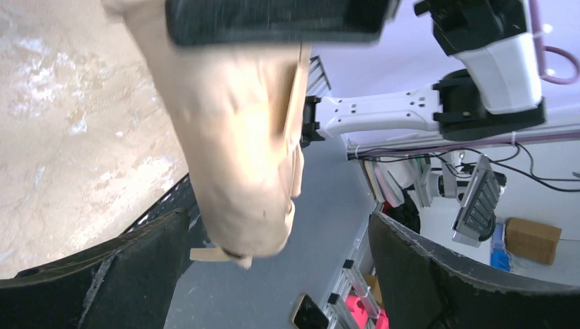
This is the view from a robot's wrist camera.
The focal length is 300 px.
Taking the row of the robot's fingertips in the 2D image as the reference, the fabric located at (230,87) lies above it.
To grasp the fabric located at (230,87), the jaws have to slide left.
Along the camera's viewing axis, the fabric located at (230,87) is 9.5 cm out.
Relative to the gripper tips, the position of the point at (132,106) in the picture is higher.
